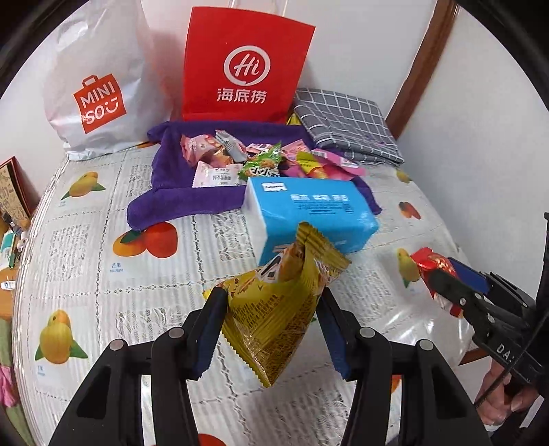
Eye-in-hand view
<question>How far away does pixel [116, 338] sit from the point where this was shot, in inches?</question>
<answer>~5.8 inches</answer>
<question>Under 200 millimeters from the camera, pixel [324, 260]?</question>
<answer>yes</answer>
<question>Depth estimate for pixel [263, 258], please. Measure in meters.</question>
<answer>~0.221 meters</answer>
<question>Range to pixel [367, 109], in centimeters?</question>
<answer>~51.4 centimeters</answer>
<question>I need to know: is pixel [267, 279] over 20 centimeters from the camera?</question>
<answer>no</answer>
